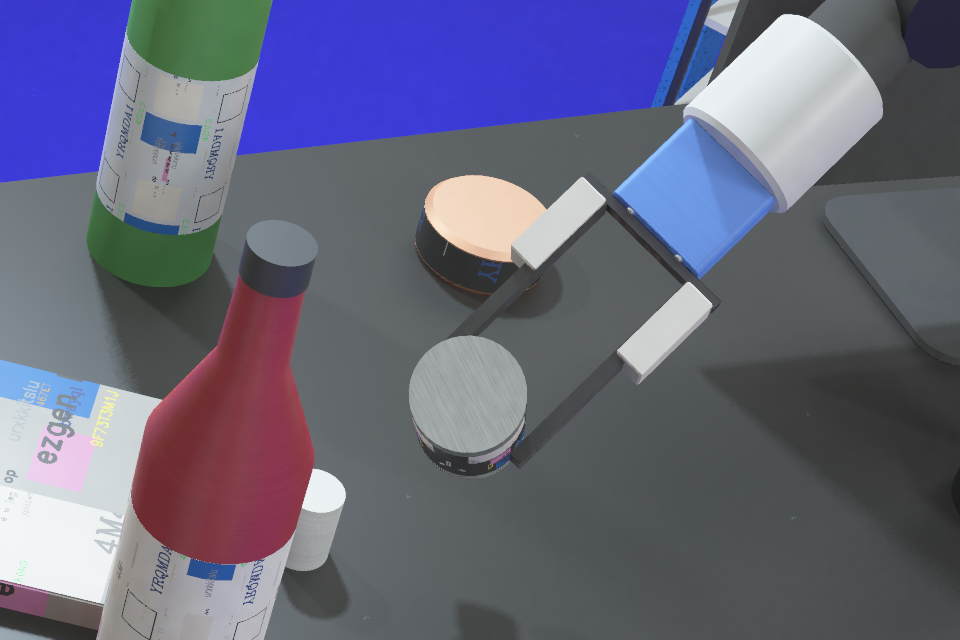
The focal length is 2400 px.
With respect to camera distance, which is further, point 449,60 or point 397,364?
point 449,60

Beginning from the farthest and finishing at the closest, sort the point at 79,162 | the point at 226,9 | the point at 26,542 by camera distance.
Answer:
the point at 79,162 → the point at 226,9 → the point at 26,542

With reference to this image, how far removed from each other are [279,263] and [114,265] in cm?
45.9

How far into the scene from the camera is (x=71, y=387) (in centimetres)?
130.8

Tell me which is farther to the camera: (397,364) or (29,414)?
(397,364)

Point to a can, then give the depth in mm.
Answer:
(474, 230), 1484 mm

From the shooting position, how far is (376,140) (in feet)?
5.23

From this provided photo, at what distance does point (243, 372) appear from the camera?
1.01 m

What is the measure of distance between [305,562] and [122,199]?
0.26 meters

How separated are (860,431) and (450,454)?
1.404 ft

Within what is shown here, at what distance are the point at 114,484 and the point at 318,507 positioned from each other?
0.11 m

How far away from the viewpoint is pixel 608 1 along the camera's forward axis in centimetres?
367.0

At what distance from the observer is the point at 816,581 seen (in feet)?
4.49

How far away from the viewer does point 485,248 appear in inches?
57.98

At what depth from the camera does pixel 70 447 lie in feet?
4.18

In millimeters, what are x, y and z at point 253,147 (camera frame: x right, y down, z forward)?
(-297, -226, 3147)

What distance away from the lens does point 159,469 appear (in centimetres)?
103.3

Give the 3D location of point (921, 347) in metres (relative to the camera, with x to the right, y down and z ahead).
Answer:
(0.288, 0.018, 1.567)
